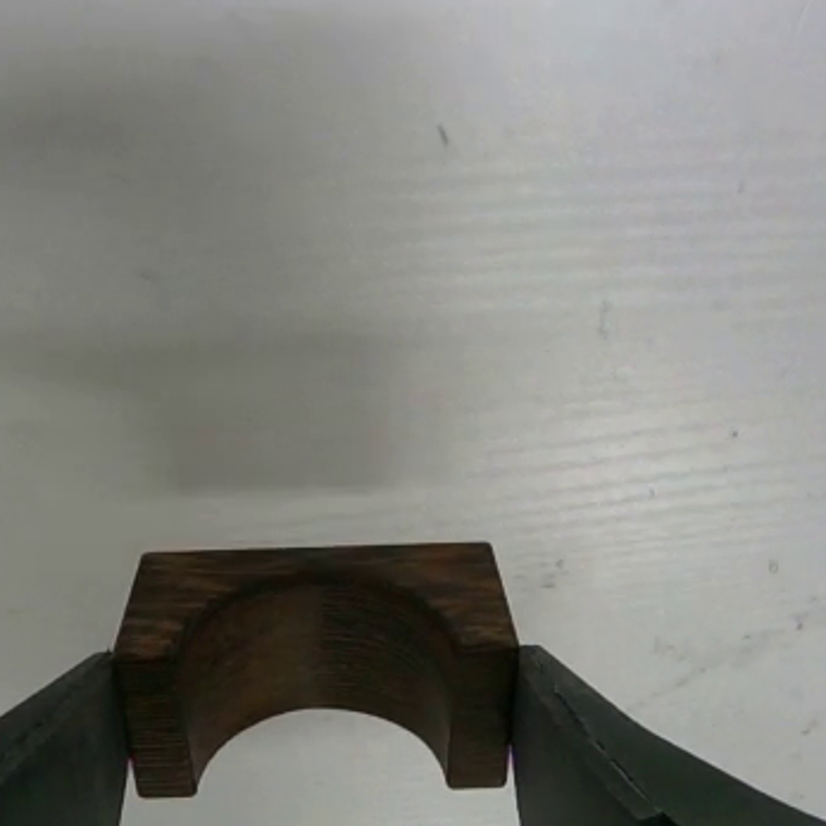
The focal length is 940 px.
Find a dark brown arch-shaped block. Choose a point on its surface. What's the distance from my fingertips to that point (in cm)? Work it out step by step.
Where the fingertips would meet: at (321, 669), depth ≈ 14.9 cm
Dark brown arch-shaped block: at (393, 634), depth ≈ 15.0 cm
Ahead = object depth − fingertip depth = 15.0 − 14.9 = 0.1 cm
Right of the fingertips ≈ 1.1 cm
Down from the fingertips ≈ -0.5 cm
Total distance = √(ahead² + right² + down²) = √(0.1² + 1.1² + (-0.5)²) = 1.2 cm
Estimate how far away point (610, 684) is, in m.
0.23
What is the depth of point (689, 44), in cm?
16.2
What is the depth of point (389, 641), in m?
0.15
